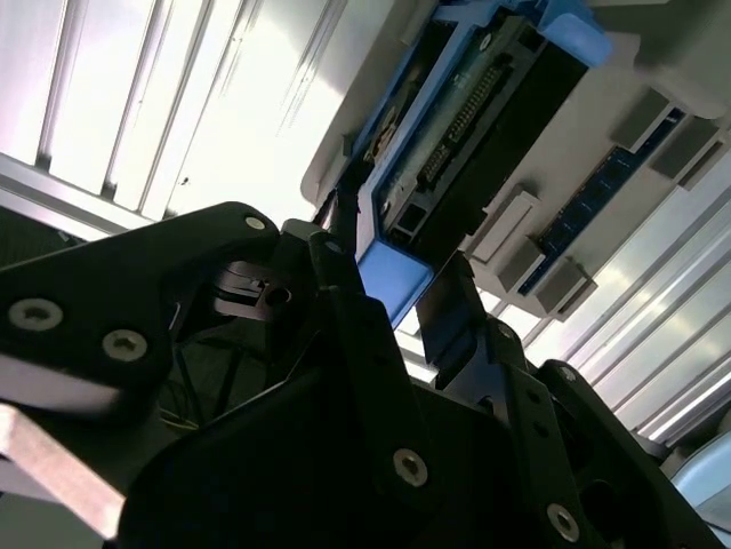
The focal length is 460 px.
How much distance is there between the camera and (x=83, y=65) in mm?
253

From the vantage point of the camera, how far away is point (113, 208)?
0.963ft

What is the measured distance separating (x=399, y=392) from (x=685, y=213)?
32.1cm

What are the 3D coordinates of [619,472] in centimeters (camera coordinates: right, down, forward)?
(5.2, 4.1, 9.2)

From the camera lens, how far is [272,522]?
57 mm

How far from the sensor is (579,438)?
0.328 ft

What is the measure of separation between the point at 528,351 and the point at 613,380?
87mm

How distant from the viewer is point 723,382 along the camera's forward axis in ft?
1.274

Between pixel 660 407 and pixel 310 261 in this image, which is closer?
pixel 310 261

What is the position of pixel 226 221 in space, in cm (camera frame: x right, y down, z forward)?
(-3.1, -1.2, 10.2)

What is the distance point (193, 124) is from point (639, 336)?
14.32 inches

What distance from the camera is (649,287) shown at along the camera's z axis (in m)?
0.337

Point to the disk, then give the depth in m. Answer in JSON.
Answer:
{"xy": [458, 137], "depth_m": 0.125}

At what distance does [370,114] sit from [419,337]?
17.6cm

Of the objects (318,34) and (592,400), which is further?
(318,34)

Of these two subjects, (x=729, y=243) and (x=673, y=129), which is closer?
(x=673, y=129)

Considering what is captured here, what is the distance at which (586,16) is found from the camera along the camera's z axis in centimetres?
10.2

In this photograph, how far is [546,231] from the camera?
298 millimetres
